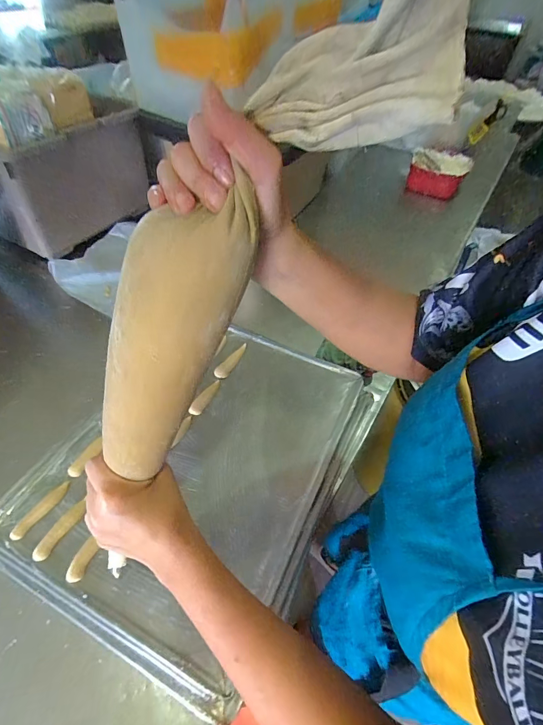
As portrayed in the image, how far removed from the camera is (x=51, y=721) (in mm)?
323

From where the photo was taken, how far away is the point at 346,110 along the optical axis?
0.751 feet

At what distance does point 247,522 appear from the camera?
0.428 m

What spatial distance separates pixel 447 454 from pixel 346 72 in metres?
0.232

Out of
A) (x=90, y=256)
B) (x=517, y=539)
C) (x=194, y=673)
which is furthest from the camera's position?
(x=90, y=256)

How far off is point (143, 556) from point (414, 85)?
384 millimetres

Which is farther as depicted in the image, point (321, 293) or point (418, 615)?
point (321, 293)

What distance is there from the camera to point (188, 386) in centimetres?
28.9

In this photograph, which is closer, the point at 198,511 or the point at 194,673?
the point at 194,673

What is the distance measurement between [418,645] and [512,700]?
0.071 meters

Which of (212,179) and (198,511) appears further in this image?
(198,511)

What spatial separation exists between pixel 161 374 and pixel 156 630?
27.4 cm

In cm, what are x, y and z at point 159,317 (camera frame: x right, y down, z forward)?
(-8.1, -2.9, 25.4)

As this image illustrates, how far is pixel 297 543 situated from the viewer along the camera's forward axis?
0.415 m

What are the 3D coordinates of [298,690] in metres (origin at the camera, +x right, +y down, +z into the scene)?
(0.019, 0.238, 0.240)

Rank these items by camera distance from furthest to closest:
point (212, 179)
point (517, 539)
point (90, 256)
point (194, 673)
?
point (90, 256), point (194, 673), point (212, 179), point (517, 539)

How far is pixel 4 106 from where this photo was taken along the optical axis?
651 mm

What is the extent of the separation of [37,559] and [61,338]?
446 mm

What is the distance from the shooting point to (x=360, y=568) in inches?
17.57

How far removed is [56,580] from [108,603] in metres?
0.065

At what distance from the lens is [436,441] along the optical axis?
0.808 ft

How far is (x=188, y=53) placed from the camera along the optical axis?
74.0 cm

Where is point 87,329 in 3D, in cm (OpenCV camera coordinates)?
(-37.1, -5.8, 70.7)
